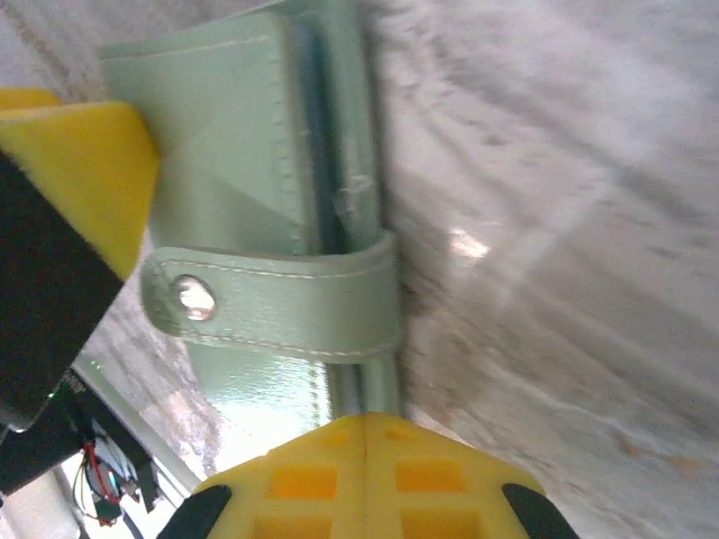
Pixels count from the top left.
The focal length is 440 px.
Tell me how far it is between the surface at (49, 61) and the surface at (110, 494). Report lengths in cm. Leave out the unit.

31

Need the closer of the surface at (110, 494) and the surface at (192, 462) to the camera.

surface at (192, 462)

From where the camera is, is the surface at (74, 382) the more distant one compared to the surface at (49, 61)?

Yes

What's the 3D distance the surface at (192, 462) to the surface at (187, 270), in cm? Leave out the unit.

18

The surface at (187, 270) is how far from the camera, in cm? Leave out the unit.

8

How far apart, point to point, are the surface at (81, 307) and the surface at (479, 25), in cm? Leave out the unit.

9

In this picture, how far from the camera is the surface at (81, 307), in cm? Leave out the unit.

9

